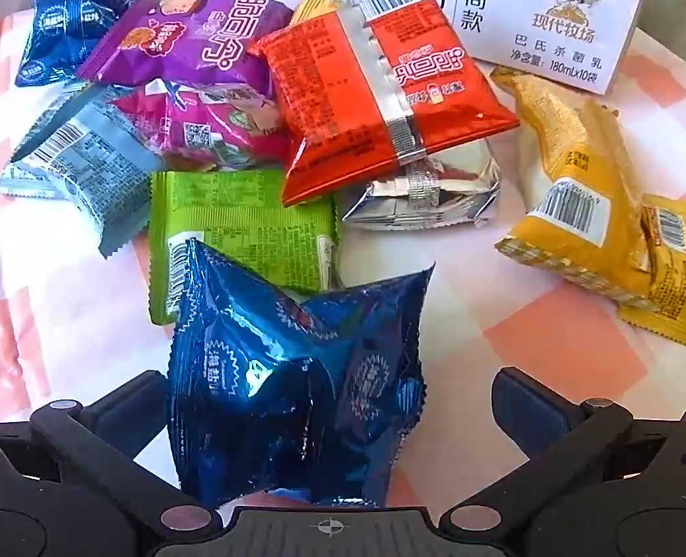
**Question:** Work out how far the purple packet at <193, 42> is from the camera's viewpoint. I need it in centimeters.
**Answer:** 21.9

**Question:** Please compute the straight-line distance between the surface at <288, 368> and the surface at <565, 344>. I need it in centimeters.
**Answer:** 13.2

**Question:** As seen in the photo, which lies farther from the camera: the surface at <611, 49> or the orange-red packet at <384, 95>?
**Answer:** surface at <611, 49>

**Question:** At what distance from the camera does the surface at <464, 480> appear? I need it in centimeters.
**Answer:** 16.1

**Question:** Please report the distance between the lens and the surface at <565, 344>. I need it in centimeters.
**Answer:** 18.8

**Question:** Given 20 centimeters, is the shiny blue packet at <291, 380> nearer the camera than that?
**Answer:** Yep

